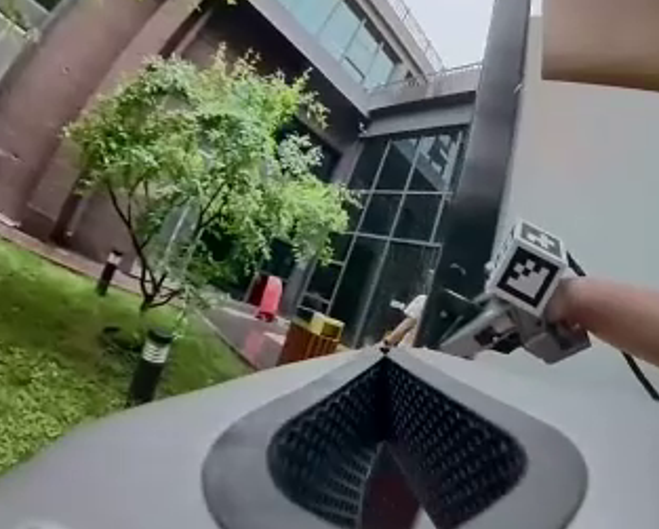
> What is the depth value of the surface at (226,182)?
1: 1.11 m
2: 2.28 m
2
> How much distance separates the camera from the surface at (276,93)?
1: 4.71 m
2: 2.72 m
3: 14.14 m
4: 8.16 m
2
> Find the real distance, not the image one, between the surface at (297,161) and the surface at (276,93).
1: 0.14 m
2: 0.87 m
3: 0.48 m
4: 0.26 m
2
> What's the z-distance of the surface at (180,34) from the camera?
1: 5.02 m
2: 1.85 m
3: 3.05 m
4: 1.12 m
1
> How far would I have to move to get from the surface at (180,34) to the surface at (226,182) in a straight line?
1: 7.48 m
2: 2.43 m
3: 5.14 m
4: 3.54 m
3
